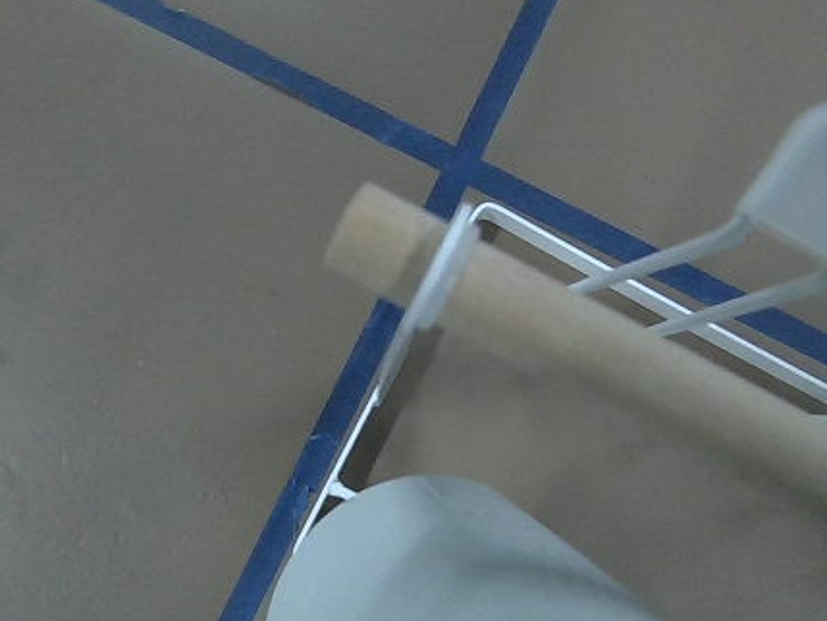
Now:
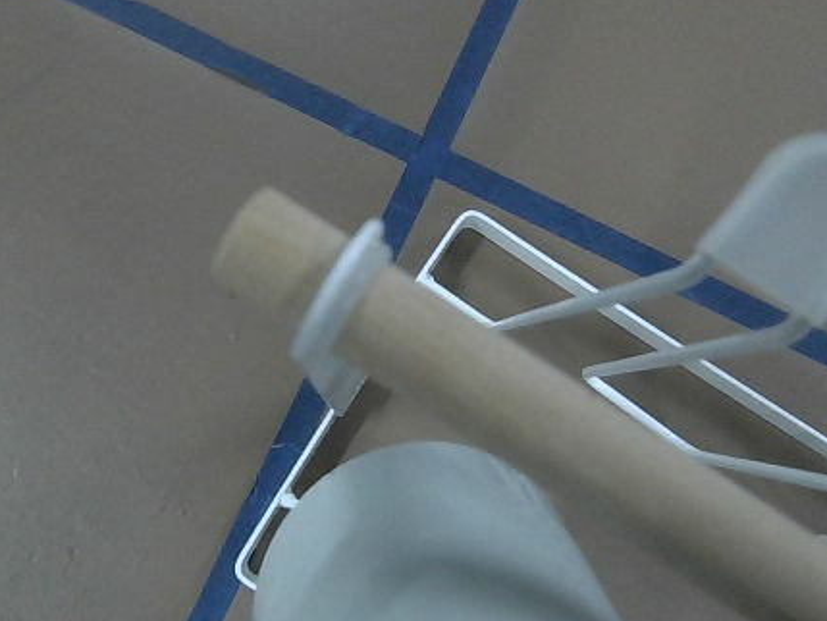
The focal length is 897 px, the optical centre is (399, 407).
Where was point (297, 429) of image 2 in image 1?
[335, 421]
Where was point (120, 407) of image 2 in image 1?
[165, 398]
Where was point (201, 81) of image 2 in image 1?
[247, 91]
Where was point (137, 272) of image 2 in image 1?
[184, 270]
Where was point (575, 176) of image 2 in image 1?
[599, 187]
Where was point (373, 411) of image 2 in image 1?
[405, 405]
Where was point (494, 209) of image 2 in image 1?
[523, 216]
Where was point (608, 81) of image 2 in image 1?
[630, 99]
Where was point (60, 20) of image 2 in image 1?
[114, 30]
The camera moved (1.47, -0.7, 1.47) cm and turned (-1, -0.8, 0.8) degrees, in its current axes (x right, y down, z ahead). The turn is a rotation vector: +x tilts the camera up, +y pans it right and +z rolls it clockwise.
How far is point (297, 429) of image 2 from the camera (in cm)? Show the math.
Same point in image 1: (335, 421)
Lens distortion: small
With the camera's turn undone = (335, 421) rotated by (1, 0.8, -0.8) degrees = (348, 406)
Shift in x = 348 - 297 = 51 px
Pixels from centre = 348 - 399 = -51 px
Depth = (focal length · move right - pixels from centre · move ahead) / shift = (897 · 1.47 - (-51) · 1.47) / 51 = (1318.59 - (-74.97)) / 51 = 1393.56 / 51 = 27.3 cm
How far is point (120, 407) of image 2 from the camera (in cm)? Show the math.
Same point in image 1: (165, 398)
Lens distortion: small
With the camera's turn undone = (165, 398) rotated by (1, 0.8, -0.8) degrees = (178, 386)
Shift in x = 178 - 120 = 58 px
Pixels from centre = 178 - 399 = -221 px
Depth = (focal length · move right - pixels from centre · move ahead) / shift = (897 · 1.47 - (-221) · 1.47) / 58 = (1318.59 - (-324.87)) / 58 = 1643.46 / 58 = 28.3 cm
